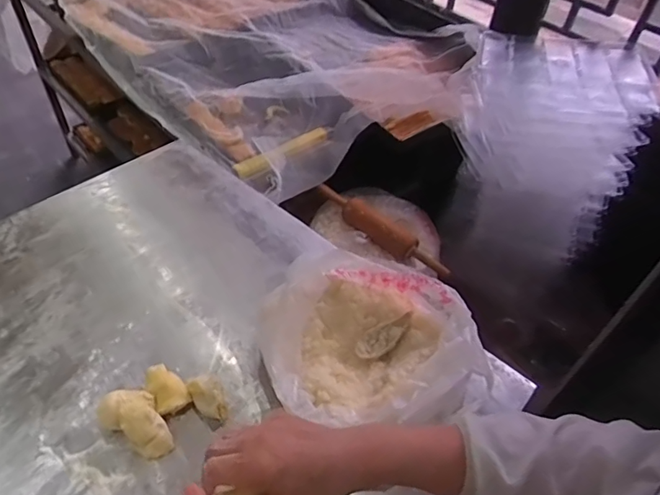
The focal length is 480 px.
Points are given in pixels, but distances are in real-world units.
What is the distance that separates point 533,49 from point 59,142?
6.836 feet

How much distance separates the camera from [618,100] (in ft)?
2.662

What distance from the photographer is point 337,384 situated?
575 mm

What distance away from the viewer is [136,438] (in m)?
0.551

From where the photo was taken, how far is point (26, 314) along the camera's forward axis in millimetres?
683

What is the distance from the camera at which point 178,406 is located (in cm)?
58.5

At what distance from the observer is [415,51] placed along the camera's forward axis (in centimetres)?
127.8

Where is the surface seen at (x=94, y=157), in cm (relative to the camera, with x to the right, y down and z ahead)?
(-98.8, -37.9, 203.5)

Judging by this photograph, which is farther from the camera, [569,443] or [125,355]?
[125,355]

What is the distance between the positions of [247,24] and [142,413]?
1.089 m

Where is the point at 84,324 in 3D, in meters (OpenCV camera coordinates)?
(-0.346, 0.109, 0.682)

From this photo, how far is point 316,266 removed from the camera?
61.3 centimetres

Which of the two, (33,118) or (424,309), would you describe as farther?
(33,118)

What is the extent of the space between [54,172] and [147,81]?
1.198m

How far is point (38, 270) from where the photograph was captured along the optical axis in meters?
0.741

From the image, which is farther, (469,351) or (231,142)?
(231,142)

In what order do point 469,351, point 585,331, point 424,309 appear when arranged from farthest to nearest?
point 585,331 > point 424,309 > point 469,351

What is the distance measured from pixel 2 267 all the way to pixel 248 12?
957 mm

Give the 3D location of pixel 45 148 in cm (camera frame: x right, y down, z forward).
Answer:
(-129.5, -45.0, 220.9)

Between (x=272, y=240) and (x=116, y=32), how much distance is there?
2.778 feet

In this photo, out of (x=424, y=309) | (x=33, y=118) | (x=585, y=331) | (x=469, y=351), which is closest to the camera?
(x=469, y=351)

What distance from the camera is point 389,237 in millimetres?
974

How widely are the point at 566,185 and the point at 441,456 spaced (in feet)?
2.255
